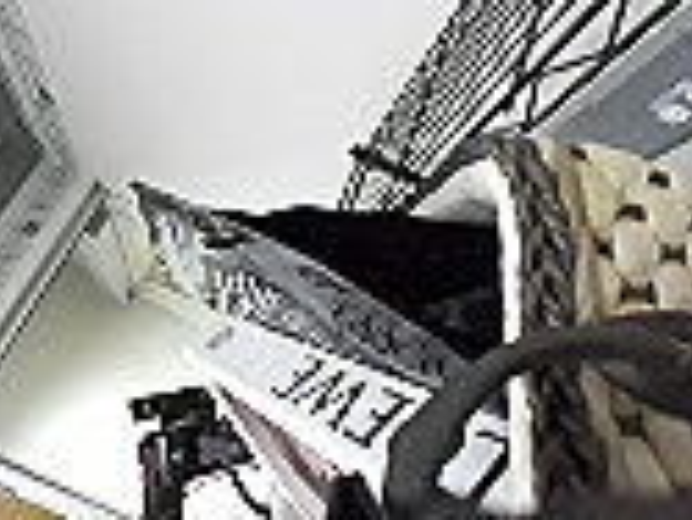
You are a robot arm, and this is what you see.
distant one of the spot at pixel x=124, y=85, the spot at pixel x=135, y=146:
spot at pixel x=135, y=146
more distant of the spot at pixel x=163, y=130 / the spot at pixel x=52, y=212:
spot at pixel x=52, y=212
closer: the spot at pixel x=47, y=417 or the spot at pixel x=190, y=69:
spot at pixel x=190, y=69
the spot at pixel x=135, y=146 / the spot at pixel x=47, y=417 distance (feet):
6.2
